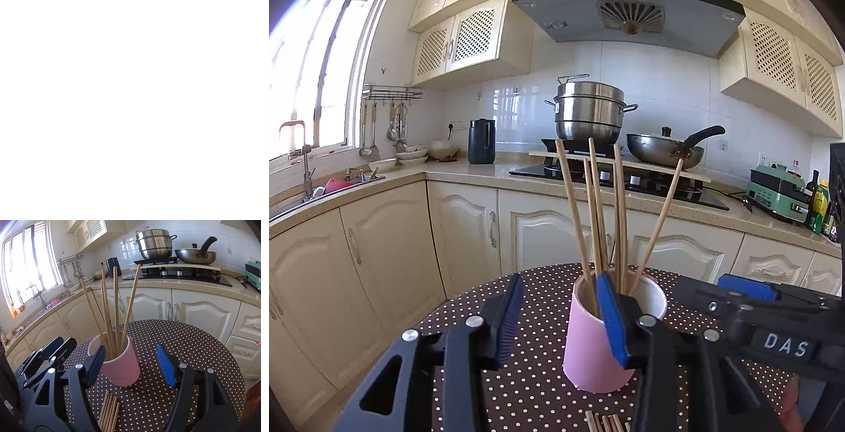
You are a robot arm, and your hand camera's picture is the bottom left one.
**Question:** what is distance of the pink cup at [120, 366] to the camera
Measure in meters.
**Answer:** Around 0.153m.

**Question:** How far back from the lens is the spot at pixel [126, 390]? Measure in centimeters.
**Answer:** The depth is 18.9cm.

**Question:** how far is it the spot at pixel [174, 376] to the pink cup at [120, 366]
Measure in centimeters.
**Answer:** Approximately 10.5cm.

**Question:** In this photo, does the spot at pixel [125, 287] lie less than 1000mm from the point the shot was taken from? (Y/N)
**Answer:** Y

